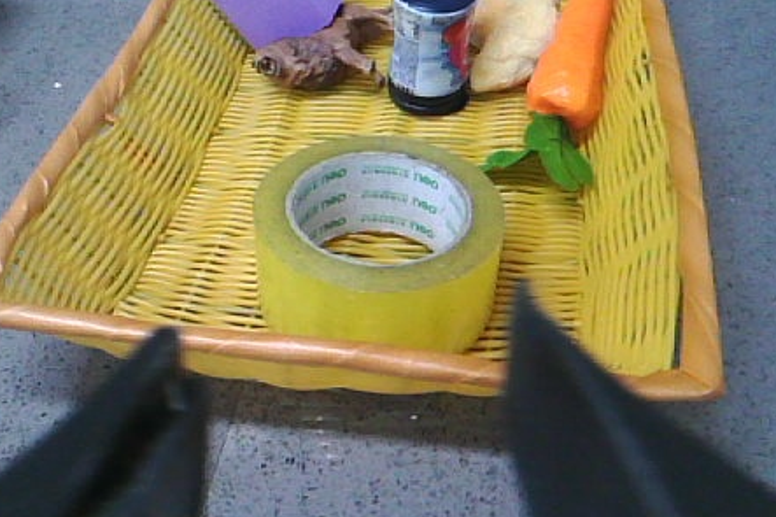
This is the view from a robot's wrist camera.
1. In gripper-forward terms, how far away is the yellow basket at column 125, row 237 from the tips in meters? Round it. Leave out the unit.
0.28
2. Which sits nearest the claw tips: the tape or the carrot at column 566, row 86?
tape
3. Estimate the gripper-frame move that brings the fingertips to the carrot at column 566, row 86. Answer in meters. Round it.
right by 0.12, down by 0.06 and forward by 0.35
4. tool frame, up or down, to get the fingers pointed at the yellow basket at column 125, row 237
down
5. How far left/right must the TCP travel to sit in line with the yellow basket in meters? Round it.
left by 0.11
